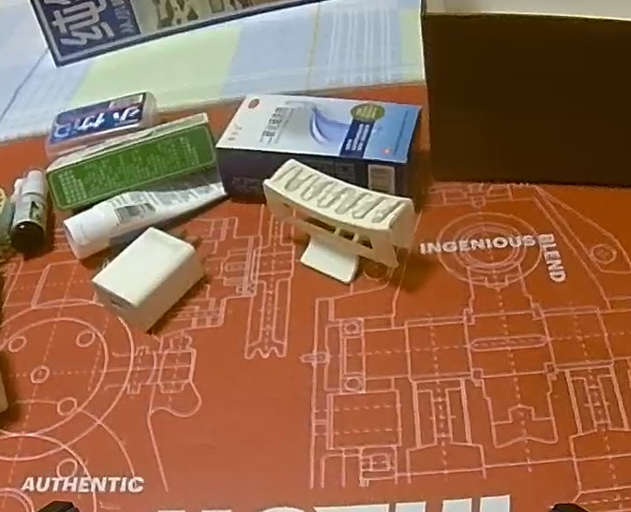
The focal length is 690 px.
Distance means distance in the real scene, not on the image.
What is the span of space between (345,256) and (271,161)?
7.9 cm

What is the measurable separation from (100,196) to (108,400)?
15.6 cm

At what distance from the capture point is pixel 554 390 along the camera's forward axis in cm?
30.4

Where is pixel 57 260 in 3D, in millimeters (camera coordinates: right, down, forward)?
(-164, 0, 429)

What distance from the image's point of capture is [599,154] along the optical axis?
0.396 meters

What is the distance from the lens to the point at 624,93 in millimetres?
365

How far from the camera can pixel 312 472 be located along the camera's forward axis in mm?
292

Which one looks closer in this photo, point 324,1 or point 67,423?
point 67,423

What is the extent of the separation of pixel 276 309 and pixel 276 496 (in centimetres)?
11.0

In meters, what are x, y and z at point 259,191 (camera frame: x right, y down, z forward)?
(-0.035, -0.040, 0.435)

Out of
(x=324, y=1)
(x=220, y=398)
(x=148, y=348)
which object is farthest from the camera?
(x=324, y=1)

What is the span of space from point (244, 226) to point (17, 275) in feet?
0.496

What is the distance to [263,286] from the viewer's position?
15.05 inches

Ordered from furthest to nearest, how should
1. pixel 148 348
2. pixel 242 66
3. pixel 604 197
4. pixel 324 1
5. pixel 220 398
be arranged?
pixel 324 1 → pixel 242 66 → pixel 604 197 → pixel 148 348 → pixel 220 398

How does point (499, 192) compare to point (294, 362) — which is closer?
point (294, 362)

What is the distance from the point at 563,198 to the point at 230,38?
0.355m

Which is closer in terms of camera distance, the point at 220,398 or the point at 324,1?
the point at 220,398

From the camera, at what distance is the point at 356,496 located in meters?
0.280

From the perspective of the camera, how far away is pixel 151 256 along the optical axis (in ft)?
1.249

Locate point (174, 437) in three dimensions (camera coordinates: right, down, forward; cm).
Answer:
(-6.6, 8.4, 31.6)

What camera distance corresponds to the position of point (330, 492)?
283 millimetres

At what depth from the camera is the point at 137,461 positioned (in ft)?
1.014

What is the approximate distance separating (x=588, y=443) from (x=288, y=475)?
0.433ft
